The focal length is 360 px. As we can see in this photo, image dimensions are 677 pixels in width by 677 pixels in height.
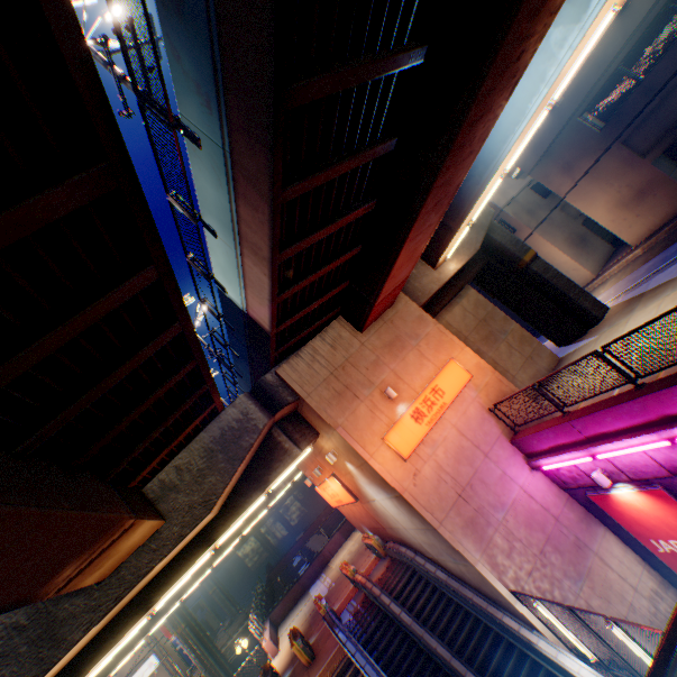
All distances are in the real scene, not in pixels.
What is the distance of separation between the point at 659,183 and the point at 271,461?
27.6 metres

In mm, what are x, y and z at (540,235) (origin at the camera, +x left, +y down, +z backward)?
(-16070, -8196, -28925)

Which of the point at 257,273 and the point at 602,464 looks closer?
the point at 257,273

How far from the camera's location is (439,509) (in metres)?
11.8

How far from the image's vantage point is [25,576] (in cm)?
586

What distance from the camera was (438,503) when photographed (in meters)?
11.9

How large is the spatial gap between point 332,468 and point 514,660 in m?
8.83

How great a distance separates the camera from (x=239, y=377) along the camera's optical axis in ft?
60.7

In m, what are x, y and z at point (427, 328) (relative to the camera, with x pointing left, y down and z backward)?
(-3.68, -0.41, -14.99)

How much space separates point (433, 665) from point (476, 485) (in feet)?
20.3

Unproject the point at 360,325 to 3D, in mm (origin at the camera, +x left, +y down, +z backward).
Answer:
(-858, -508, -13911)

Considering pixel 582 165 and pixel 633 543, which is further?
pixel 582 165

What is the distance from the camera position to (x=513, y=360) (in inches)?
732

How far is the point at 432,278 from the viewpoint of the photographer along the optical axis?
16.8 m

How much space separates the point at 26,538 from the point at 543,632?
44.0 feet

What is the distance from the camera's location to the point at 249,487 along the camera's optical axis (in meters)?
12.7

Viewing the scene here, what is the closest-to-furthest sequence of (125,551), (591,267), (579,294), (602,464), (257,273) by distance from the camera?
1. (257,273)
2. (125,551)
3. (602,464)
4. (579,294)
5. (591,267)

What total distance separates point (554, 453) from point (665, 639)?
8054 mm

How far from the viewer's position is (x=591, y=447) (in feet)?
34.1

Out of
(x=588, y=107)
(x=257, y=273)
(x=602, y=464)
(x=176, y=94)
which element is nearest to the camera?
(x=176, y=94)

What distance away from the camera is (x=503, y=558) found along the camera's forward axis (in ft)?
37.5

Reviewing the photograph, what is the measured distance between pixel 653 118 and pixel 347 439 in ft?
83.2
